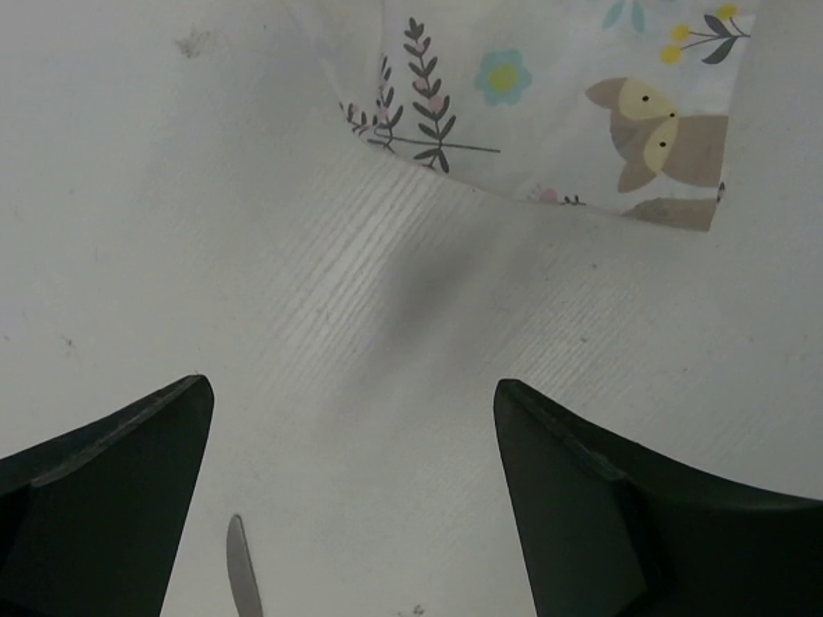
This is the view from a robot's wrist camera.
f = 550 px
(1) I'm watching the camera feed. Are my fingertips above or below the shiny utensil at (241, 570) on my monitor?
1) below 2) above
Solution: 2)
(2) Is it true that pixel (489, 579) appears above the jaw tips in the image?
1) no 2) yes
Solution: 1)
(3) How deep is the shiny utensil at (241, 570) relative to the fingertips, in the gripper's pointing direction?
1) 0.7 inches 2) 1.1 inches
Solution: 1)
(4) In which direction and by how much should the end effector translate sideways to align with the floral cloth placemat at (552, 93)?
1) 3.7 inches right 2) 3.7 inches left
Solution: 1)
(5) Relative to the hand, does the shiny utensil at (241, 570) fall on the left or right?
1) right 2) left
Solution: 2)
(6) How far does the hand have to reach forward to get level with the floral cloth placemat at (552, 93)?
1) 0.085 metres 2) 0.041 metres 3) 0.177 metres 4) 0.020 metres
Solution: 3)
